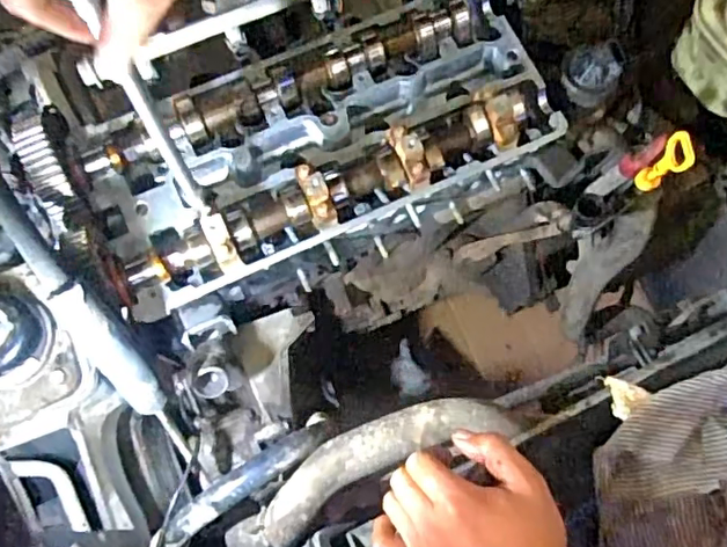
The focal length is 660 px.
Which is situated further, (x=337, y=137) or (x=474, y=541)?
(x=337, y=137)

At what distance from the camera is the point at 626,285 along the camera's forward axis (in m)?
0.998

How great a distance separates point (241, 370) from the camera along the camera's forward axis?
72.3cm

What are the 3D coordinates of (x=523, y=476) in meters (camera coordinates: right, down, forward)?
(0.109, 0.138, 0.446)

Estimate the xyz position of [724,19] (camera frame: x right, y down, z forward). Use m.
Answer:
(0.330, -0.233, 0.600)

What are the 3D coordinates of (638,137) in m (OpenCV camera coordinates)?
(0.346, -0.171, 0.825)

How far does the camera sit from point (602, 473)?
1.549 feet

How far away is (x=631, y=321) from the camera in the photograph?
0.990 metres

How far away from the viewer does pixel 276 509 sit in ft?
1.917

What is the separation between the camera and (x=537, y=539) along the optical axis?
1.392 feet

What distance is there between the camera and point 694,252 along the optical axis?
3.077ft

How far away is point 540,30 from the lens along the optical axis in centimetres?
79.7

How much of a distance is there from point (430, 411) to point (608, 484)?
153 mm

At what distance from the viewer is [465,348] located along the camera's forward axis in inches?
51.59

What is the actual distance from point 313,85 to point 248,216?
146mm

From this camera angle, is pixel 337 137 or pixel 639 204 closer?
pixel 337 137

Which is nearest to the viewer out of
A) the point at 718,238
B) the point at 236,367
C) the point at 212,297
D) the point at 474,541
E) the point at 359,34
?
the point at 474,541

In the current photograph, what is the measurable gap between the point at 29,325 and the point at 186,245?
0.654 ft

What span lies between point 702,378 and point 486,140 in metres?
0.278

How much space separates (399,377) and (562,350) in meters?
0.399

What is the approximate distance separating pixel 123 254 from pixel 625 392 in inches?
17.01

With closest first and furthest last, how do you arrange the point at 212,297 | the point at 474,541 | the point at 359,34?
the point at 474,541 < the point at 212,297 < the point at 359,34

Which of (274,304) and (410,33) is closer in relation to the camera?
(410,33)
